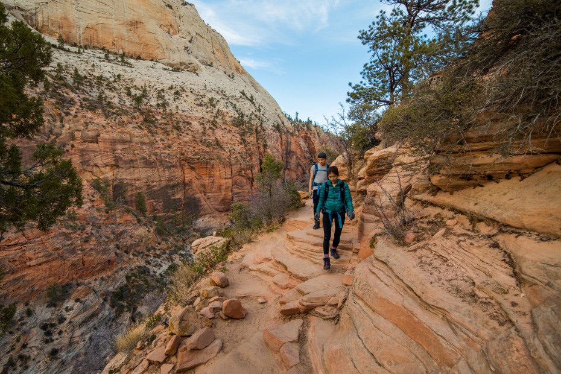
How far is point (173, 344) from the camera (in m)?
2.96
